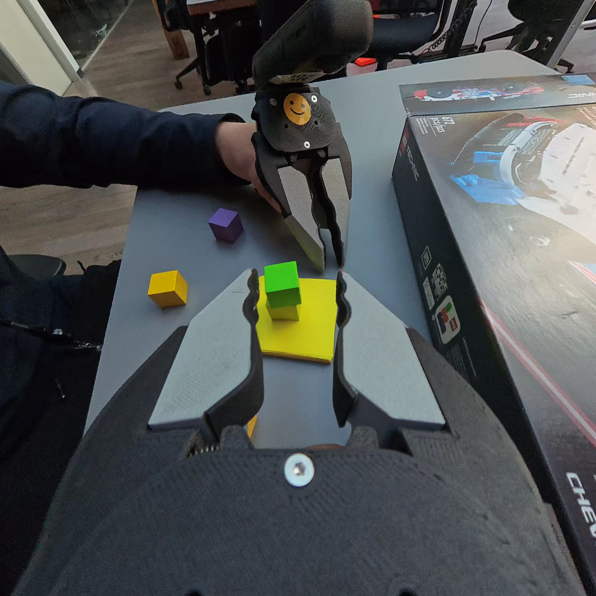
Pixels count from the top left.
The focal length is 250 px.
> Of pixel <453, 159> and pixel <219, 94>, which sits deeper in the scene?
Pixel <219, 94>
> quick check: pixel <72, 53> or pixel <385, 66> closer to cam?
Pixel <385, 66>
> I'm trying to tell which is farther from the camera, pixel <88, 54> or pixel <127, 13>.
Pixel <127, 13>
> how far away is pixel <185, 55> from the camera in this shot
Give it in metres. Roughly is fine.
3.0m
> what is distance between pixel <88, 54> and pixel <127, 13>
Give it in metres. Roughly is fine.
2.4m
